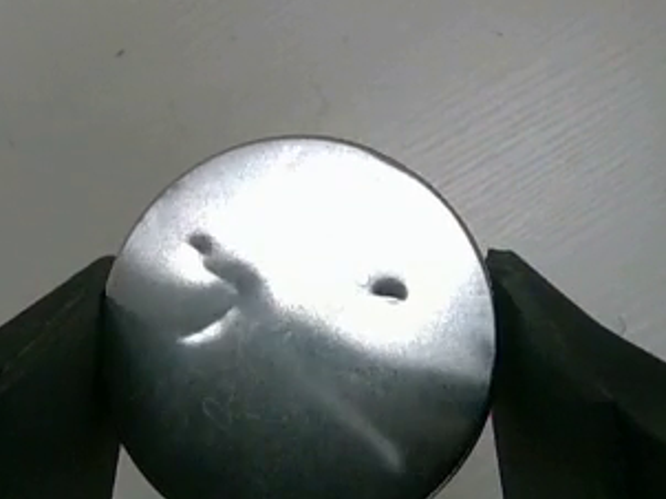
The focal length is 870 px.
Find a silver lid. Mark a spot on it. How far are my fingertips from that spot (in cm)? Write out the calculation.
Where the fingertips would meet: pixel (309, 274), depth ≈ 14.9 cm
Silver lid: pixel (303, 336), depth ≈ 12.0 cm
Forward = object depth - fingertip depth = 12.0 - 14.9 = -2.9 cm
Right of the fingertips ≈ 0.0 cm
Down from the fingertips ≈ 0.5 cm
Distance = √(forward² + right² + down²) = √((-2.9)² + 0.0² + 0.5²) = 2.9 cm
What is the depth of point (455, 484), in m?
0.254
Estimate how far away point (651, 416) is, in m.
0.077
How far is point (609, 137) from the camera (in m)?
0.274
